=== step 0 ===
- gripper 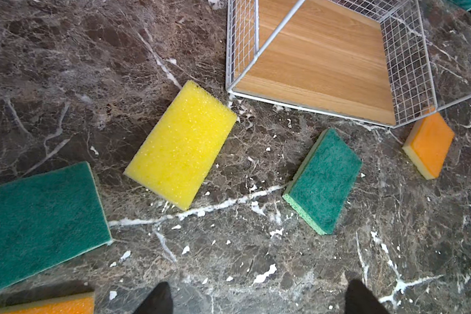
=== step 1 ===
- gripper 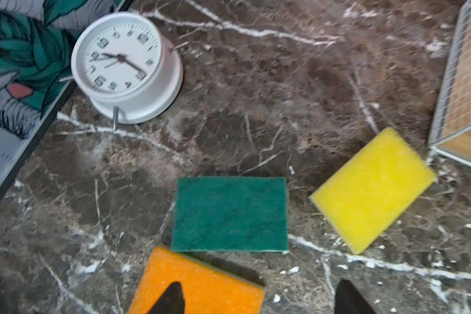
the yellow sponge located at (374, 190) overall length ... 117 mm
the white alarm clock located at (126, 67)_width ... 101 mm
